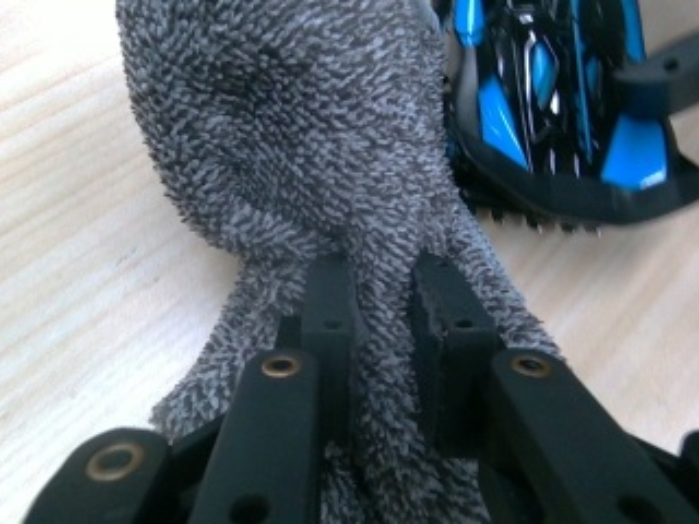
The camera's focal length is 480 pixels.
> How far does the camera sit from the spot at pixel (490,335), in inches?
2.8 inches
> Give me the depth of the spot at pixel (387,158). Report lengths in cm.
8.6 centimeters
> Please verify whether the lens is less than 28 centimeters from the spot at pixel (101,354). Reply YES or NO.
YES
